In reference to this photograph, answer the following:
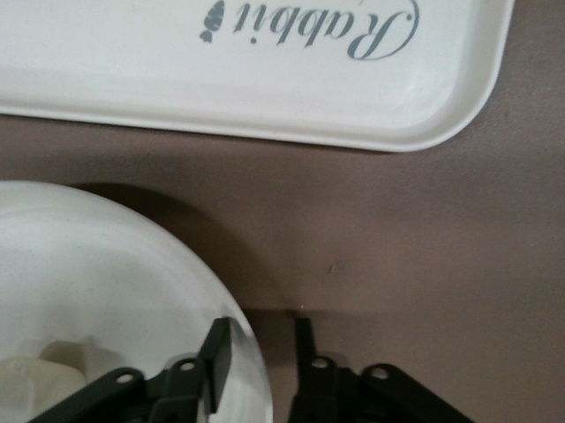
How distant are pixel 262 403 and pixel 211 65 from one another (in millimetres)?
145

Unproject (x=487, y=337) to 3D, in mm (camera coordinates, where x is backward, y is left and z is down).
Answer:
(-163, -98, 60)

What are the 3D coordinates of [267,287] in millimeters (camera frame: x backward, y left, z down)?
(-164, 8, 36)

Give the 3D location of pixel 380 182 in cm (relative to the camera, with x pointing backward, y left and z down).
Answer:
(-15.1, -4.2, -1.3)

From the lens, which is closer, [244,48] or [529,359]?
[244,48]

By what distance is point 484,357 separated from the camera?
16.5 centimetres

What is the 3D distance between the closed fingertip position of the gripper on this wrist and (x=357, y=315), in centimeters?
4.7

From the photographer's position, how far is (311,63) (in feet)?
0.460

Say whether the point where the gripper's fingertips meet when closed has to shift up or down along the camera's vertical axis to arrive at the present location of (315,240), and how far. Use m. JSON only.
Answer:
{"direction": "up", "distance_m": 0.047}

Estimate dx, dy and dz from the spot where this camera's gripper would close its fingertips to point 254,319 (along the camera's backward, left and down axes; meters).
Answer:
(-0.004, 0.004, -0.007)

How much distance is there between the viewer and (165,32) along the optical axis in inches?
5.53

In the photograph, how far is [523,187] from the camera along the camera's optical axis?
14.8cm

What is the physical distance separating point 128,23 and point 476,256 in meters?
0.183

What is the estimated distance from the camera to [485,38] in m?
0.131

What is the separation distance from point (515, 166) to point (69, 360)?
8.90 inches

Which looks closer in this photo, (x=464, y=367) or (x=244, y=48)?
(x=244, y=48)

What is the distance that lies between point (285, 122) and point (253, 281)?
7.5cm

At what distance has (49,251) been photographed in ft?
0.503

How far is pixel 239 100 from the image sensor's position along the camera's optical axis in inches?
5.68

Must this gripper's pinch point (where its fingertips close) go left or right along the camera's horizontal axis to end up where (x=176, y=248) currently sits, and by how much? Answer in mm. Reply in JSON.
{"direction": "left", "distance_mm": 35}

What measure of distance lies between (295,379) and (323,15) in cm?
16.8

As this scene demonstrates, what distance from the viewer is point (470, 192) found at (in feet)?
0.492

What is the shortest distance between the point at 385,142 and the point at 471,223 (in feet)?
0.184

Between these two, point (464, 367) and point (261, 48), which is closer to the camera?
point (261, 48)

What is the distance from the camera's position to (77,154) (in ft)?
0.512
